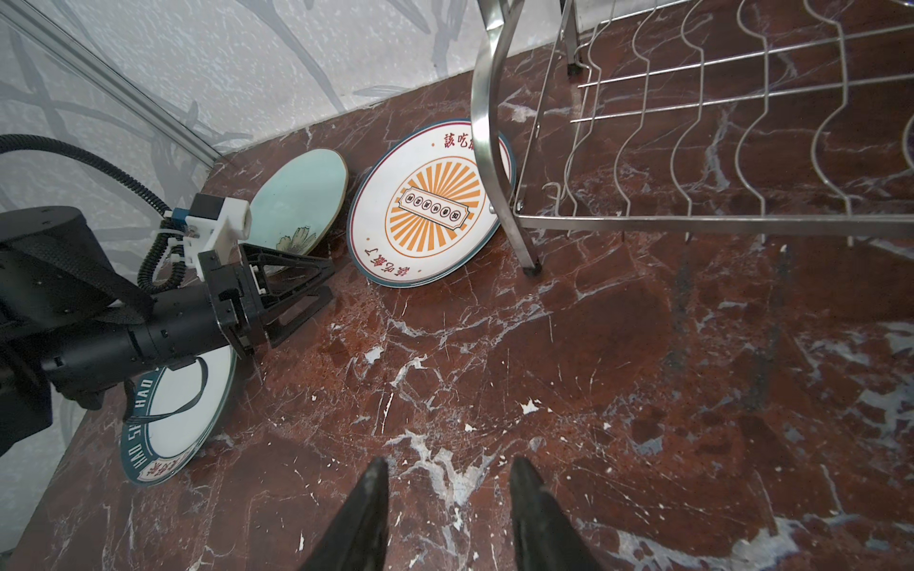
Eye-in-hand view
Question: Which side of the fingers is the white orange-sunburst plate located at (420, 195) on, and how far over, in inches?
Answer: From here, 1.0 inches left.

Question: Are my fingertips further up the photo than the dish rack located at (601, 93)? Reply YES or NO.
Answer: NO.

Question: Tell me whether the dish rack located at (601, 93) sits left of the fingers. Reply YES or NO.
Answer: NO

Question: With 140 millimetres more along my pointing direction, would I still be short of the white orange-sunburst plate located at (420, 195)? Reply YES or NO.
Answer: YES

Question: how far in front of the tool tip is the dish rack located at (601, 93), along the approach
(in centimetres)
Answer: Looks like 31.2 centimetres.

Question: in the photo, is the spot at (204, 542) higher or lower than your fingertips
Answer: The spot at (204, 542) is lower in the photo.

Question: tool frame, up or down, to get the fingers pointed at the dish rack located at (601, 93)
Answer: Move the gripper up.

